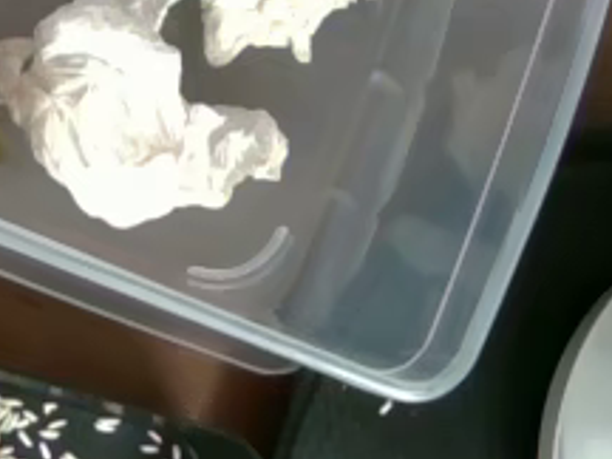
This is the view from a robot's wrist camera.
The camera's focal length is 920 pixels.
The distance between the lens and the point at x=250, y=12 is 12 inches.
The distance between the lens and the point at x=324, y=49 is 13 inches.
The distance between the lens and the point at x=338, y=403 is 13 inches.
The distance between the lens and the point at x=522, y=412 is 15 inches.
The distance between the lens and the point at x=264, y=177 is 12 inches.
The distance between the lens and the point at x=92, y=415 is 12 inches.
